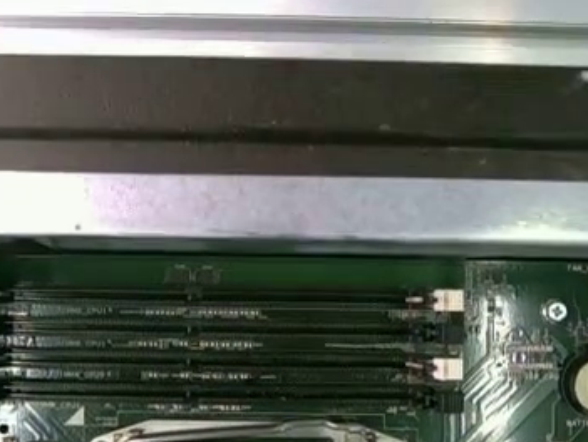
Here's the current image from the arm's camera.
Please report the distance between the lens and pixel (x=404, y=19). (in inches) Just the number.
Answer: 10.0
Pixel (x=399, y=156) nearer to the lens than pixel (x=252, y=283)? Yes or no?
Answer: yes
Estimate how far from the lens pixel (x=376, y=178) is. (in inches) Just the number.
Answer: 2.7
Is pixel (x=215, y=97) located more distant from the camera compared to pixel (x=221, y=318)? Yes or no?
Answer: no
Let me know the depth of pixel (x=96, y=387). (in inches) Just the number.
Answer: 8.1
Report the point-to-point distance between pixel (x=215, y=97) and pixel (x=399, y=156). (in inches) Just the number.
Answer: 0.8
